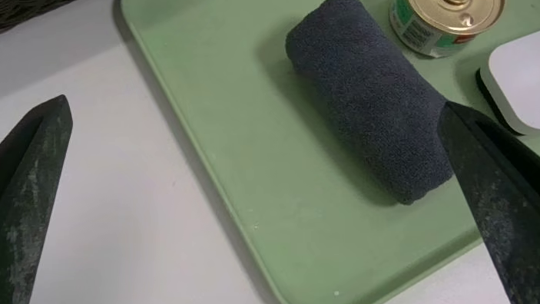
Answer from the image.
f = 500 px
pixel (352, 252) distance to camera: 30.5 centimeters
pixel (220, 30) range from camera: 34.1 centimeters
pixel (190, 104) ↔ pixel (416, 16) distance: 15.5 centimeters
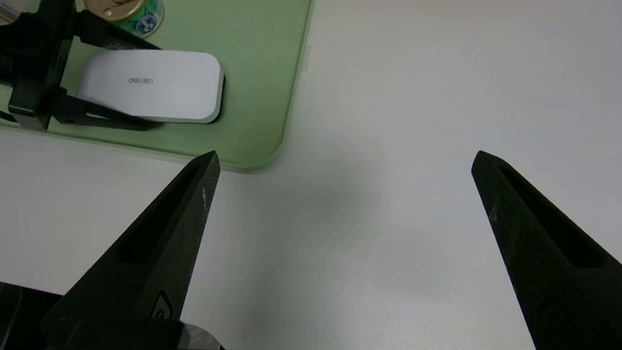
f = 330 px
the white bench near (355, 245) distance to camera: 29.1 centimeters
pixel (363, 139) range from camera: 31.1 centimeters
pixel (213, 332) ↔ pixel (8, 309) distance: 19.7 centimeters
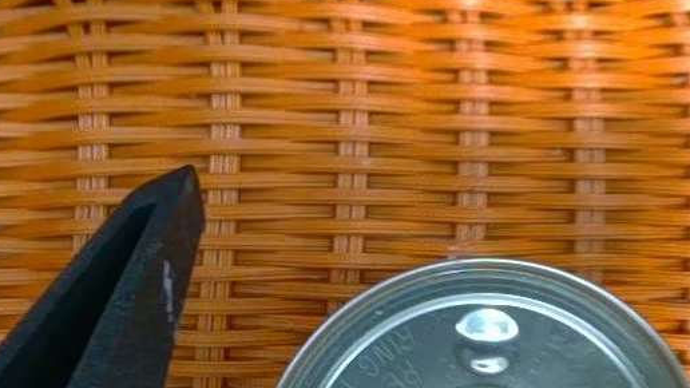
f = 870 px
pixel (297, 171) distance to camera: 17.1 centimeters
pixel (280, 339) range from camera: 17.0 centimeters
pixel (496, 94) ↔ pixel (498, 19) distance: 1.5 centimeters
